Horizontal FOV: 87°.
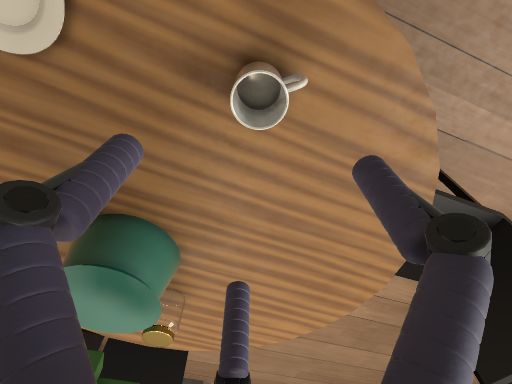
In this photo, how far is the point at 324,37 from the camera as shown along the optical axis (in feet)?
1.447

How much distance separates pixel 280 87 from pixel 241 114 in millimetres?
95

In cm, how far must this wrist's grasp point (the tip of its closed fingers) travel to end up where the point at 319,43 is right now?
42.1

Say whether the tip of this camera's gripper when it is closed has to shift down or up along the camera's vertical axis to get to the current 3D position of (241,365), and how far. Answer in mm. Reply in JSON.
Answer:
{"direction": "down", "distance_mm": 70}

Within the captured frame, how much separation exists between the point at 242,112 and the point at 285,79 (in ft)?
0.299

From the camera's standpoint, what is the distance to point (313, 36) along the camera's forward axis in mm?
440

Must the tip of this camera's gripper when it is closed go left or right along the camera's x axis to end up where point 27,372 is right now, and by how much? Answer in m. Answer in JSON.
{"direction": "left", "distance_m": 0.033}

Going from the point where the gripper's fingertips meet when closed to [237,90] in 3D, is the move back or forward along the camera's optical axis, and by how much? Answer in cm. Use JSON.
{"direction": "forward", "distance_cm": 35.3}

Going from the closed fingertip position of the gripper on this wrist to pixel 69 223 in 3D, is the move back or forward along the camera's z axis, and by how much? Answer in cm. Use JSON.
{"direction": "back", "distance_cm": 6.0}

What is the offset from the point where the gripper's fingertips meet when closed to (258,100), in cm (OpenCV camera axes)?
(1.0, -17.7, 36.3)

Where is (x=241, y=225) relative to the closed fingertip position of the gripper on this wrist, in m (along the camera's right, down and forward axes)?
(-0.031, 0.075, 0.545)

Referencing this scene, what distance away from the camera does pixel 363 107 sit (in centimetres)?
50.7

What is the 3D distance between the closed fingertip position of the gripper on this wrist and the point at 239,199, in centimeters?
50.0

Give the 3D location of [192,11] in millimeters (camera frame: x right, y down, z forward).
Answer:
(-99, -282, 421)

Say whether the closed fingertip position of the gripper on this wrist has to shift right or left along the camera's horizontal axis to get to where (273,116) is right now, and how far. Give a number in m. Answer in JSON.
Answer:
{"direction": "right", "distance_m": 0.034}

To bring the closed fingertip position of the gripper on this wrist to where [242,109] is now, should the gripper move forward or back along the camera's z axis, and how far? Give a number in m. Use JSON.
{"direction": "forward", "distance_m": 0.339}

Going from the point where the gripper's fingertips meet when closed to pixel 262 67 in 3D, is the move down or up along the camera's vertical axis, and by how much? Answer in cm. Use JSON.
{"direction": "up", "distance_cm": 19.7}

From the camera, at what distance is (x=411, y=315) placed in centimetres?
6.1

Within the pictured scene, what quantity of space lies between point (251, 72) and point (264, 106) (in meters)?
0.115

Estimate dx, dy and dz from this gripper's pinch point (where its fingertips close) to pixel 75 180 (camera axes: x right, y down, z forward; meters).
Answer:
(-0.046, -0.012, -0.053)
